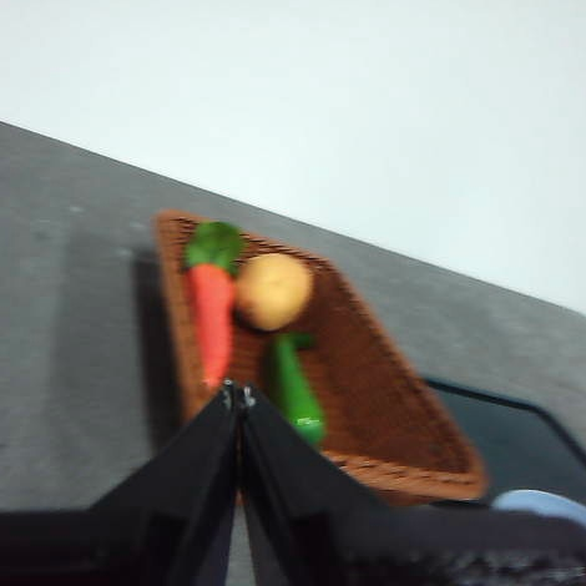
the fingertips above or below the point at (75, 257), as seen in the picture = below
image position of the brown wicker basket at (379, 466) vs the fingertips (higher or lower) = lower
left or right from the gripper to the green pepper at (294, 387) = right
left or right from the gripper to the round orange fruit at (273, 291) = right
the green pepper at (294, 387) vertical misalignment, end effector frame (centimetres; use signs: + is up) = -12.4
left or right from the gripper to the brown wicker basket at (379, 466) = right
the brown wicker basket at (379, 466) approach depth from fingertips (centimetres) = 14.1
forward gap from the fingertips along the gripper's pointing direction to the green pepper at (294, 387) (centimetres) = 21.7
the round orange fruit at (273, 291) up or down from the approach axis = down
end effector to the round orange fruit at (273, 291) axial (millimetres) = 314
